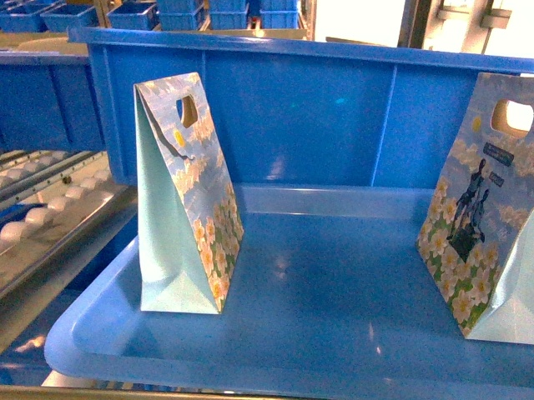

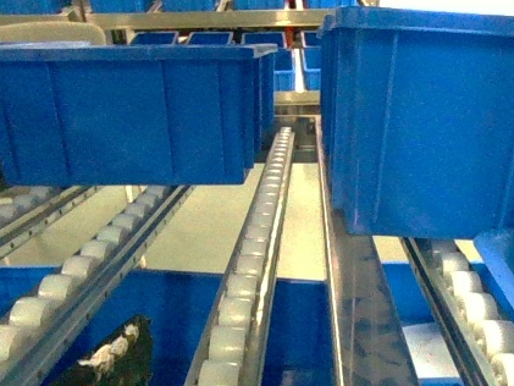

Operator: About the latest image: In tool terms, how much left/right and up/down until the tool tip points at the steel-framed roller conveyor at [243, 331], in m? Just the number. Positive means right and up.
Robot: [-0.055, -0.162]
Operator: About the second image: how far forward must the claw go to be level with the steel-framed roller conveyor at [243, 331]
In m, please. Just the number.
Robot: 0.171
